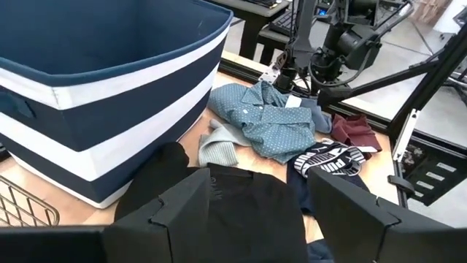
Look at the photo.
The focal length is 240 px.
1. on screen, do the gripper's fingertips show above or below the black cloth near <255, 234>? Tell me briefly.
The gripper's fingertips appear above the black cloth near <255, 234> in the frame.
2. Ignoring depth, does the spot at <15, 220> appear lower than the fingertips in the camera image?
Yes.
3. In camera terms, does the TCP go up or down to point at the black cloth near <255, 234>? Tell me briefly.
The answer is down.
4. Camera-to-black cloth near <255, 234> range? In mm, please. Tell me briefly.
It's roughly 337mm from the lens.
